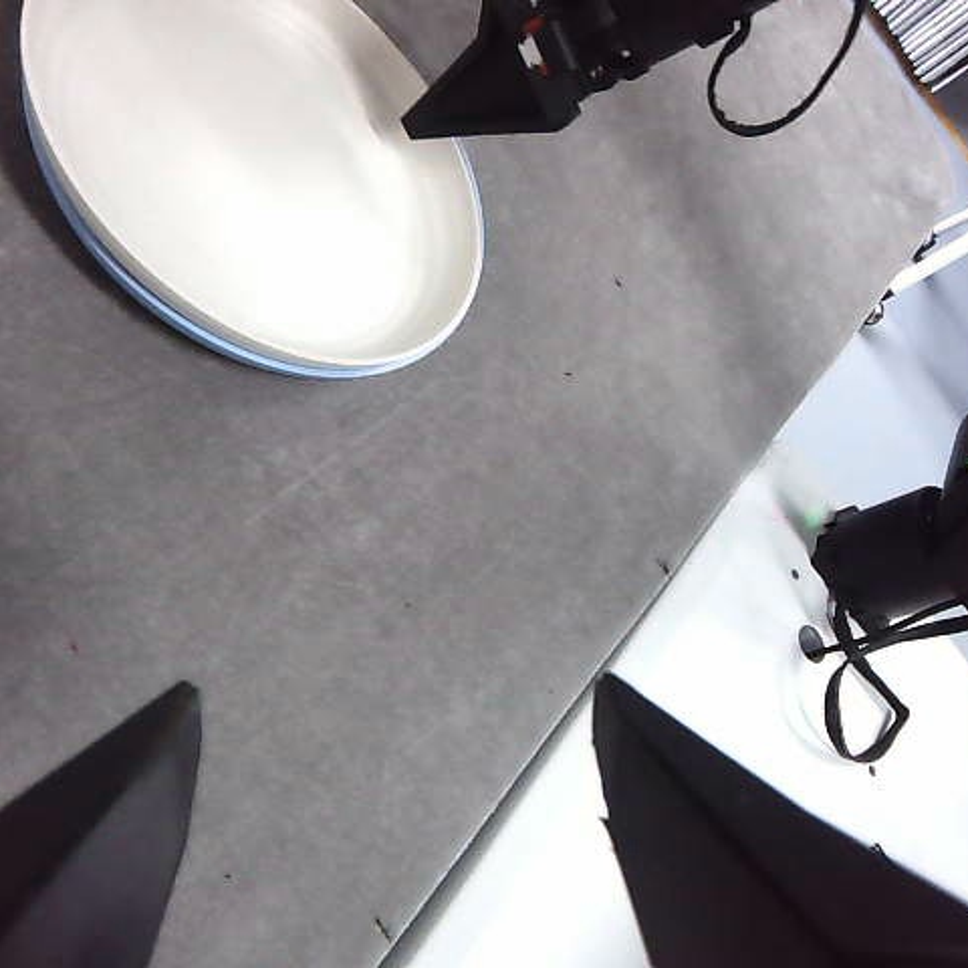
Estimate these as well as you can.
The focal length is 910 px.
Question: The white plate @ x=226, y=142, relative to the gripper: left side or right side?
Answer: left

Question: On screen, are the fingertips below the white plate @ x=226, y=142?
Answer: yes

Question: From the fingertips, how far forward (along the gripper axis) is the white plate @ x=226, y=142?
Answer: about 307 millimetres

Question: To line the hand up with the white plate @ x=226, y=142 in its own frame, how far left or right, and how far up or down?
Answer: 74 millimetres to the left, then 71 millimetres up

